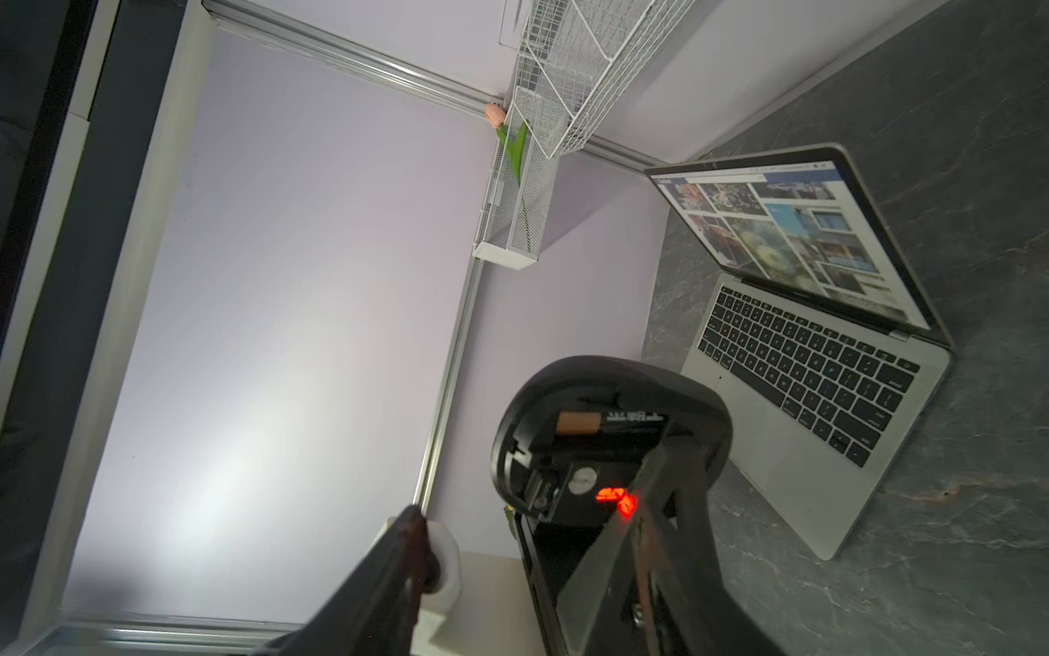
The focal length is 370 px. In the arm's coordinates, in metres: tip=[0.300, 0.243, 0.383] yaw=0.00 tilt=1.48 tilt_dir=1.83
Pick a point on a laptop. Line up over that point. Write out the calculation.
Laptop: at (821, 349)
Where the gripper would land: right of the image
Offset right in the image ≈ -0.079 m
Offset up in the image ≈ 0.244 m
Image right, in the arm's axes = (cos(yaw), sin(yaw)) = (cos(0.00), sin(0.00)) = (1.000, 0.000)
Image up, in the arm's axes = (-sin(yaw), cos(yaw)) = (0.000, 1.000)
Move = offset right × image right + offset up × image up = -0.079 × (1.000, 0.000) + 0.244 × (0.000, 1.000) = (-0.079, 0.244) m
New position = tip + move = (0.300, 0.243) + (-0.079, 0.244) = (0.221, 0.487) m
Distance to move = √((-0.079)² + 0.244²) = 0.256 m
Lined up before moving (within 0.02 m)? 0.256 ≥ 0.02, so no
